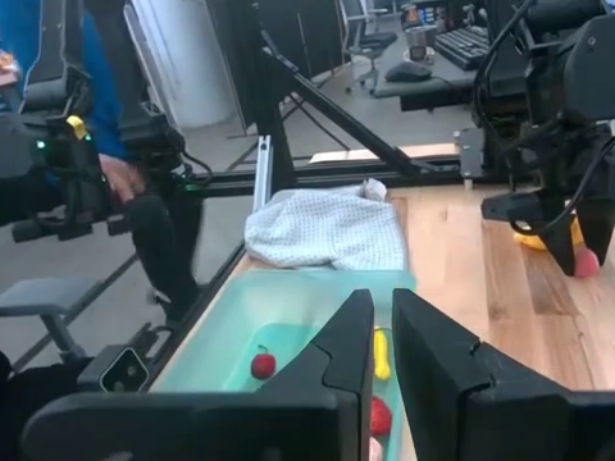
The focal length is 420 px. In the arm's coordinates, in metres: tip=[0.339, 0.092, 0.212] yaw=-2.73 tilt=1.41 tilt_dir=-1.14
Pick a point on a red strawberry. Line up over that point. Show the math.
Red strawberry: pixel (385, 421)
Spot straight below the gripper: below the image
Offset right in the image ≈ -0.004 m
Offset up in the image ≈ 0.123 m
Image right, in the arm's axes = (cos(yaw), sin(yaw)) = (cos(-2.73), sin(-2.73)) = (-0.916, -0.400)
Image up, in the arm's axes = (-sin(yaw), cos(yaw)) = (0.400, -0.916)
Move = offset right × image right + offset up × image up = -0.004 × (-0.916, -0.400) + 0.123 × (0.400, -0.916) = (0.053, -0.111) m
Target = tip + move = (0.339, 0.092) + (0.053, -0.111) = (0.392, -0.019) m
Distance to move = √(0.053² + (-0.111)²) = 0.123 m
Lined up to begin with (within 0.02 m)? 0.123 ≥ 0.02, so no
